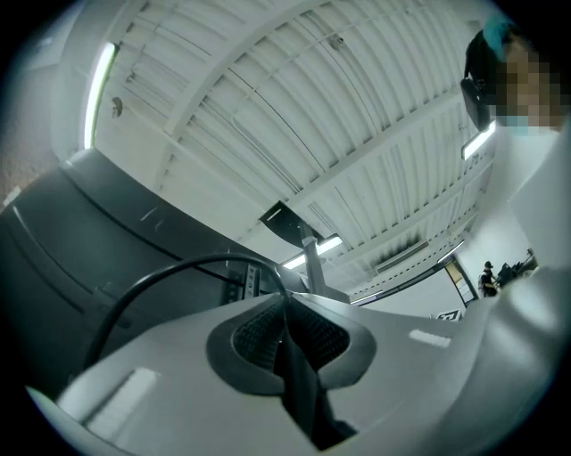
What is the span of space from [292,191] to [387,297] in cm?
152.6

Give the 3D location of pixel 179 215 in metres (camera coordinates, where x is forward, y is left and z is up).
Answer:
(0.250, 0.230, 0.027)

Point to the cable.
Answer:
(183, 264)

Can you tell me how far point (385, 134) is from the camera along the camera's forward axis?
3.356ft

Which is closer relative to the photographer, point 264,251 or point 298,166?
point 298,166

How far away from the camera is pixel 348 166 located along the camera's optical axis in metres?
1.212

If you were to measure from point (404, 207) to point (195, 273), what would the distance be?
2710 mm

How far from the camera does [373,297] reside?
4.050m

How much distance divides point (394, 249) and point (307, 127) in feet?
10.559

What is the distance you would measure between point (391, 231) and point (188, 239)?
2849 millimetres

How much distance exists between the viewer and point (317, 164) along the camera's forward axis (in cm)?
135.5

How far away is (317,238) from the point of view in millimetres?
516

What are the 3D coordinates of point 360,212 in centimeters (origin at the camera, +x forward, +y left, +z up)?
(185.0, -113.5, 23.7)

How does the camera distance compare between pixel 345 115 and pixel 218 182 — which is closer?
pixel 345 115

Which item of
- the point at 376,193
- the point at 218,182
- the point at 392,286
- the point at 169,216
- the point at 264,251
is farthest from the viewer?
the point at 392,286

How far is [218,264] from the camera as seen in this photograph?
0.247m

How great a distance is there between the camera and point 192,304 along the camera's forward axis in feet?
0.539

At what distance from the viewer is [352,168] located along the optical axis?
1.216 metres
